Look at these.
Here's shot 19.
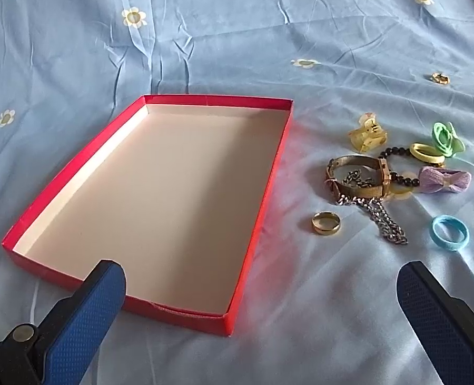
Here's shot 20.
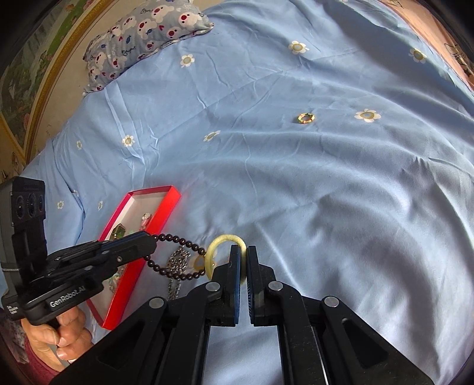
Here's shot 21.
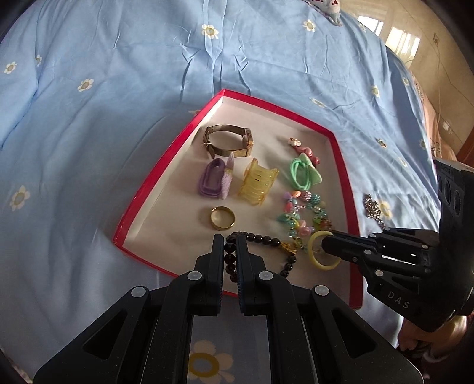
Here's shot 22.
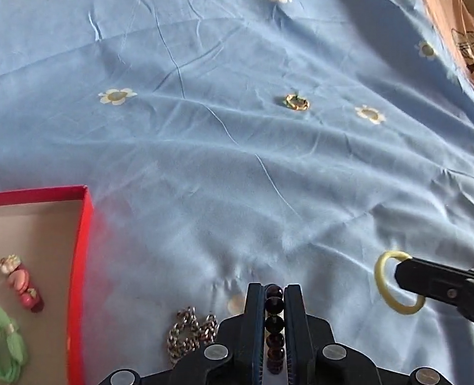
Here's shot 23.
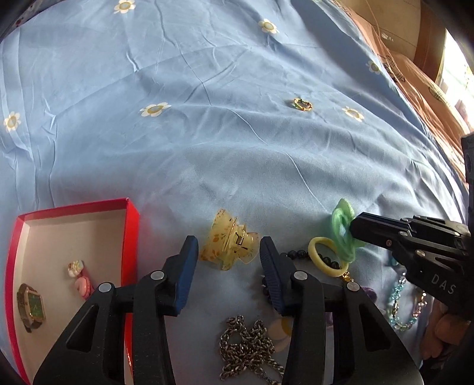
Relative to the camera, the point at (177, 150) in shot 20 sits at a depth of 45.9 cm.
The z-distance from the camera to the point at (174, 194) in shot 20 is 31.8 cm.
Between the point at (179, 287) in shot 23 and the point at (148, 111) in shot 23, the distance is 25.0 cm.
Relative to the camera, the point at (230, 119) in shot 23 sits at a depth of 20.9 cm.
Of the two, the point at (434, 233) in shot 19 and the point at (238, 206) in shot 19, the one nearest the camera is the point at (434, 233) in shot 19.
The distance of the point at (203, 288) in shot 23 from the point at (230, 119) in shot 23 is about 18.4 cm.
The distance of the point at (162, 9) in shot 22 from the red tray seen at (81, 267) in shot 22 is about 38.3 cm.
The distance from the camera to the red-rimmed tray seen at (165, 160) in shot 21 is 16.1 cm.
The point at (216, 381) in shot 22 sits 6.9 cm from the camera.
